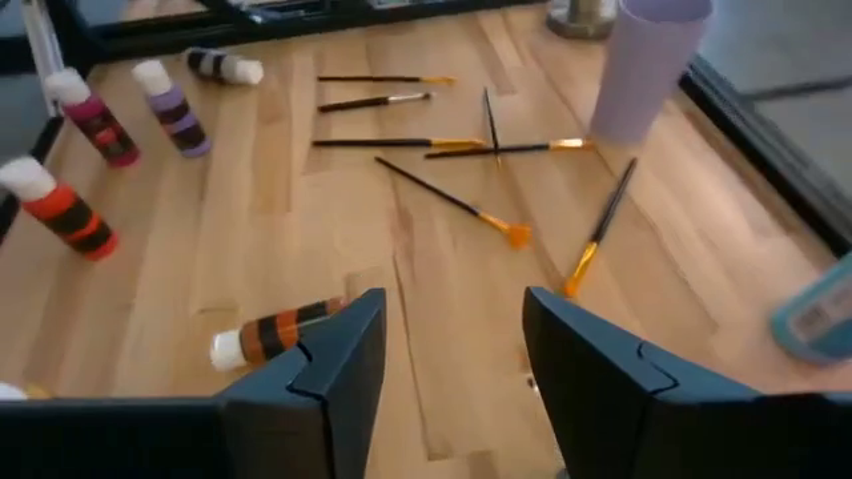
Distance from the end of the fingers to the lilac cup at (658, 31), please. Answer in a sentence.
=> The lilac cup at (658, 31) sits 35.1 centimeters from the gripper's fingertips.
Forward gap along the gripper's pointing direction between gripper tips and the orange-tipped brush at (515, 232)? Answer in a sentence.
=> To be level with the orange-tipped brush at (515, 232), the gripper must still advance 26.4 centimeters.
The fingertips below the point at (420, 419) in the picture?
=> No.
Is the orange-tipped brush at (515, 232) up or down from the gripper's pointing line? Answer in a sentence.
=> In the gripper's frame, pointing straight at the orange-tipped brush at (515, 232) requires the gripper to move down.
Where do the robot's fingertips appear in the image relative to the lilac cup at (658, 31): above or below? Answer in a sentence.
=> The robot's fingertips appear below the lilac cup at (658, 31) in the image.
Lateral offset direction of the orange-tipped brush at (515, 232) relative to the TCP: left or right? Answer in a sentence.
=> The lateral correction needed for the orange-tipped brush at (515, 232) is to the right.
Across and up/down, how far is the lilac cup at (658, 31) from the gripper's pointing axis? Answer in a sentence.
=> The sideways and vertical offset from the gripper's axis to the lilac cup at (658, 31) is 17.9 centimeters to the right and 8.8 centimeters up.
